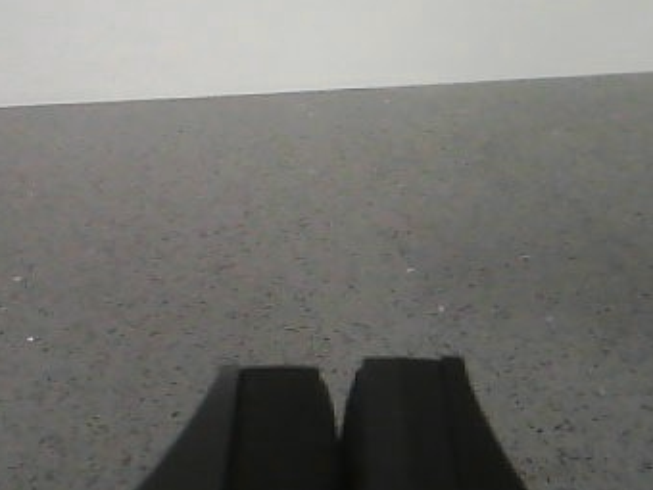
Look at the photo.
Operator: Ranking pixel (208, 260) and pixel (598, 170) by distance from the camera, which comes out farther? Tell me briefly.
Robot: I think pixel (598, 170).
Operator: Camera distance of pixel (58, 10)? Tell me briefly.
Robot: 61 cm or so.
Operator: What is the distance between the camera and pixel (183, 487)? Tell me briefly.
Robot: I'd estimate 9 cm.
